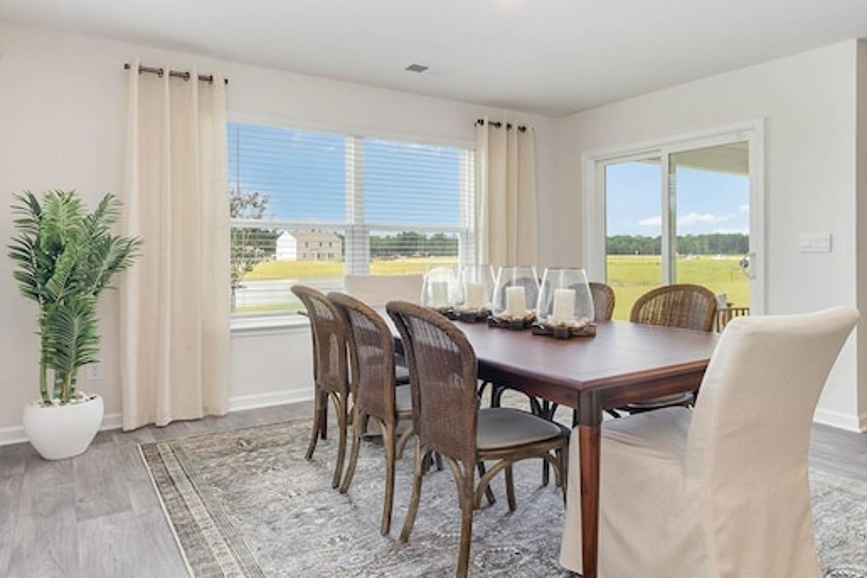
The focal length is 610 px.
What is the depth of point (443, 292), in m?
3.16
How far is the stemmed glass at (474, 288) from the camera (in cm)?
304.7
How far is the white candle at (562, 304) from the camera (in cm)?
244.5
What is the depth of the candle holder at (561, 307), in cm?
247.3
